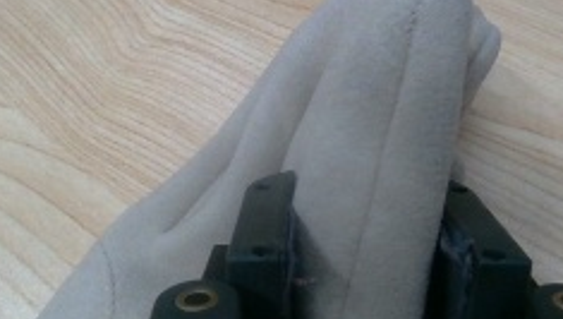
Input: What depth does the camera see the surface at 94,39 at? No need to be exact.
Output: ~18 cm.
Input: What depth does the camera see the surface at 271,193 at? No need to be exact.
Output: ~9 cm.
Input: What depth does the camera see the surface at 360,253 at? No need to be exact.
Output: ~8 cm.
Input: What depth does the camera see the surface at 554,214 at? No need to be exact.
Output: ~12 cm.
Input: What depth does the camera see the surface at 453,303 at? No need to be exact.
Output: ~7 cm.
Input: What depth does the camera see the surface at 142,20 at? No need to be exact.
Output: ~18 cm.
